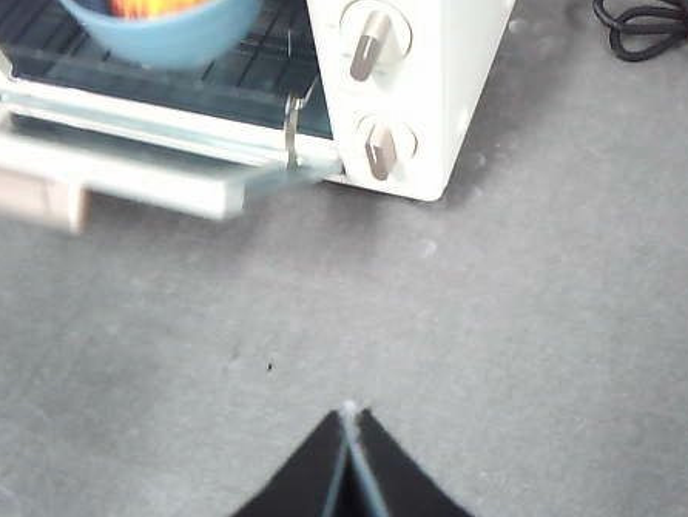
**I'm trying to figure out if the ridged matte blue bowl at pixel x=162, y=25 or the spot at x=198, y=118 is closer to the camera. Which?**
ridged matte blue bowl at pixel x=162, y=25

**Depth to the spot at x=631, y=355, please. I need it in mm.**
397

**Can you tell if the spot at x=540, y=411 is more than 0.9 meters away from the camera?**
No

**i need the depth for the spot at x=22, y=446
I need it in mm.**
409

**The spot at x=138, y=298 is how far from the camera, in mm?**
459

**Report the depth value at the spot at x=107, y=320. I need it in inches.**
17.8

